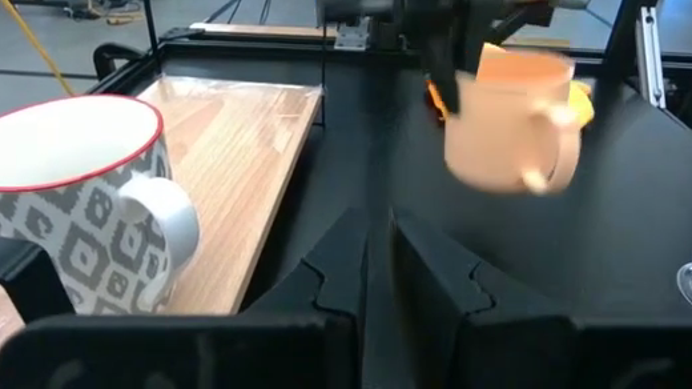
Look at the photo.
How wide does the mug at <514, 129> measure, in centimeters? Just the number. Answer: 8.3
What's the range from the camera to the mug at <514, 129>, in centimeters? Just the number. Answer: 28.1
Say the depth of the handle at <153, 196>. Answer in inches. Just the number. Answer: 6.8
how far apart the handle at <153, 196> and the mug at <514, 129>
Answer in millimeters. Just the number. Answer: 220
